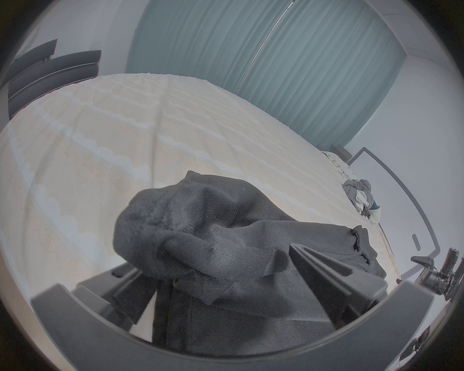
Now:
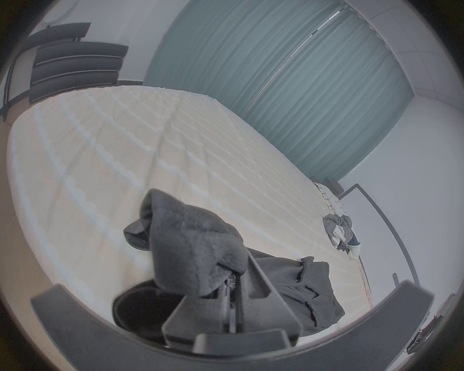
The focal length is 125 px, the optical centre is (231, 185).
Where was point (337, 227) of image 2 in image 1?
[359, 192]
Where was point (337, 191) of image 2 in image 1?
[346, 157]
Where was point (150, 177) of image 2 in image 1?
[154, 160]
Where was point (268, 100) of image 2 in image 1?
[260, 72]
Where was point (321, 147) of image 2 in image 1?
[323, 114]
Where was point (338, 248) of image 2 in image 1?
[362, 213]
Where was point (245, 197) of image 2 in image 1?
[277, 170]
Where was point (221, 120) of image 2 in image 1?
[218, 96]
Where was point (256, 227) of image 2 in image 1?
[301, 203]
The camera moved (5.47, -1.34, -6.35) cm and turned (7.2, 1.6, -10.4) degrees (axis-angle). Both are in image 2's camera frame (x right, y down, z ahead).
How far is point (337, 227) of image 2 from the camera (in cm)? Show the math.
In image 1: (359, 192)
Lens distortion: too large to triangulate
Depth by eye ~ 55.4 cm
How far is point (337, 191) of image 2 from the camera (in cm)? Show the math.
In image 1: (346, 157)
Lens distortion: too large to triangulate
Depth by eye ~ 142.8 cm
